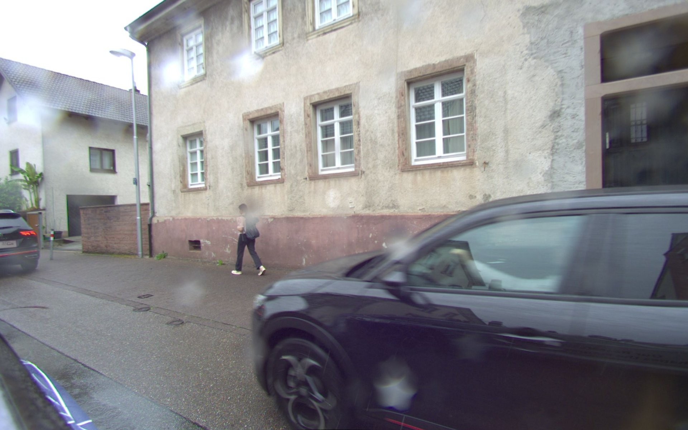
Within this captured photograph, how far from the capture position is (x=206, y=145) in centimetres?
953

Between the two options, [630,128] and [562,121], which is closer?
[562,121]

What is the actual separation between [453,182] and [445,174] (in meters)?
0.19

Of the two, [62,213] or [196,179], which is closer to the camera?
[196,179]

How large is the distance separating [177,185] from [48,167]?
39.7 feet

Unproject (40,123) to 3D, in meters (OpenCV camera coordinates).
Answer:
(-14.52, -4.29, 17.42)

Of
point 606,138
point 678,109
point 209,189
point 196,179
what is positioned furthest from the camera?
point 196,179

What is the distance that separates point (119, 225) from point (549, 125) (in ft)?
42.0

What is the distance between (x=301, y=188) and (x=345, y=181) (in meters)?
1.12

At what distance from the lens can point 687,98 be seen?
558 cm

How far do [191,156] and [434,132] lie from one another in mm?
7180

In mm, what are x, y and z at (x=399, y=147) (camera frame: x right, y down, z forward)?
(1087, -1153, 6361)

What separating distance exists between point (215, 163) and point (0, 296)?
4990 millimetres

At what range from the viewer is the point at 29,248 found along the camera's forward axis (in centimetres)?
876

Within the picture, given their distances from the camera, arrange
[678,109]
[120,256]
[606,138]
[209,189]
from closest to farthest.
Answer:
[606,138], [678,109], [209,189], [120,256]

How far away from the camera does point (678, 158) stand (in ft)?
18.7

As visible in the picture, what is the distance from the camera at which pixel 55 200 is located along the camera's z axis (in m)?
17.9

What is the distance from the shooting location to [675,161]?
18.7ft

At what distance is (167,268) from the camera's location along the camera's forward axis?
9043 mm

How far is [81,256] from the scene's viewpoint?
12.9 m

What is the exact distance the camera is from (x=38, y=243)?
8899 millimetres

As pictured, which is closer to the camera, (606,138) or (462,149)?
(606,138)

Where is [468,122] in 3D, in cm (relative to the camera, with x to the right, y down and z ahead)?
(215, -147, 591)
